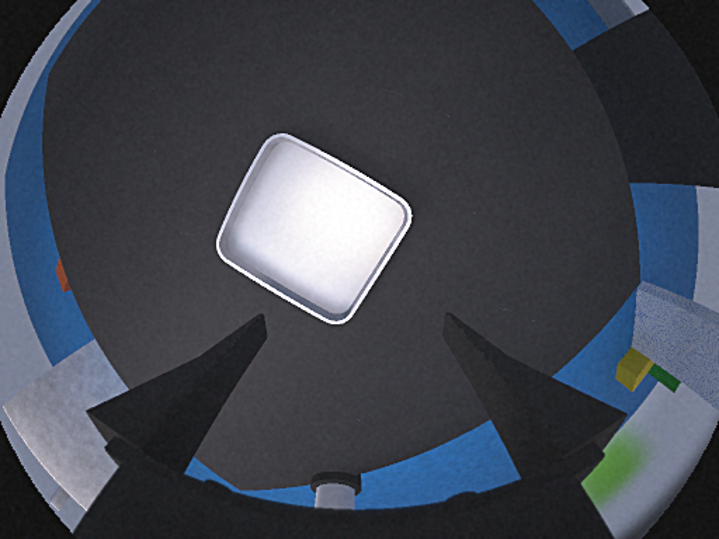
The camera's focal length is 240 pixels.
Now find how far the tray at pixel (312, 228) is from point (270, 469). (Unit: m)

That's roughly 0.422 m.

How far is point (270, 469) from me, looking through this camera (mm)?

About 308 mm.

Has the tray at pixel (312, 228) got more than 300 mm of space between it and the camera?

No

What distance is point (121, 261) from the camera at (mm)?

Roughly 218 mm.

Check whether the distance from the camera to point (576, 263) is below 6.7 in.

No

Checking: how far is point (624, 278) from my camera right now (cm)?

Estimated at 23.7 cm.

